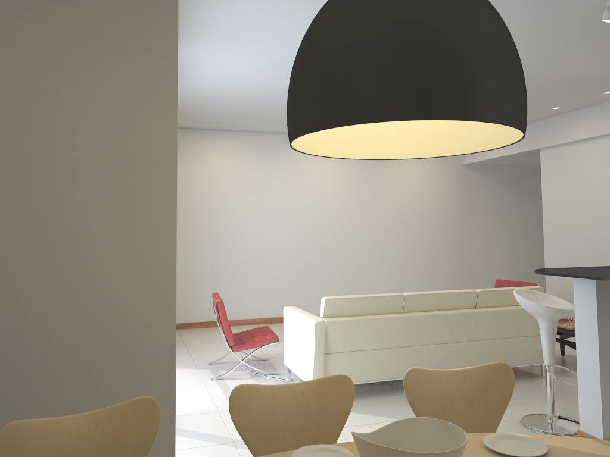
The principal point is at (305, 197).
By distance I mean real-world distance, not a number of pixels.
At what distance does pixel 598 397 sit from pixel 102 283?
127 inches

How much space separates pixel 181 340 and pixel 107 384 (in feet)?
16.5

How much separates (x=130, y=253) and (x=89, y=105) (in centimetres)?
75

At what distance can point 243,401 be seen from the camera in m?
2.01

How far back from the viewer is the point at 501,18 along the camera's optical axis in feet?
3.96

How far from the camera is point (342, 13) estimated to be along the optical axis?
1173 millimetres

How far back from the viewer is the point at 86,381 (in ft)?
8.15

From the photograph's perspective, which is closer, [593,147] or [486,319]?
[486,319]

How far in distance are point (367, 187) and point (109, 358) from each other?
725cm

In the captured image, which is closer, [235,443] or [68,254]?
[68,254]

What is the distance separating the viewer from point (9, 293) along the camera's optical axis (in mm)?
2409

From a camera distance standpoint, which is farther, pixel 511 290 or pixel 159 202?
pixel 511 290

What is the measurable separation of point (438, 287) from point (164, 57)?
808cm

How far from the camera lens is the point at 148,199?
2.63 meters

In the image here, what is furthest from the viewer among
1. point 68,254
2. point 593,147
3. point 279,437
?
point 593,147

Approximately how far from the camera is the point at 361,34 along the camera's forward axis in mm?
1115

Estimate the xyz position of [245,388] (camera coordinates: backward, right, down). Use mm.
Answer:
(-2032, -231, 736)

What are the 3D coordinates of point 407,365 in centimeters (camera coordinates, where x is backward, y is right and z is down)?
(-479, 93, 153)

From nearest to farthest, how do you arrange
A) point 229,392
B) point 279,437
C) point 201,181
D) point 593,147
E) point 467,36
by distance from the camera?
1. point 467,36
2. point 279,437
3. point 229,392
4. point 593,147
5. point 201,181

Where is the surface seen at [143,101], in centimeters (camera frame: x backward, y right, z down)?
(-265, -81, -48)

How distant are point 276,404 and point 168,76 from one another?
167 centimetres

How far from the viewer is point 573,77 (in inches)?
232

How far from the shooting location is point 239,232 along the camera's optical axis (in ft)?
28.4
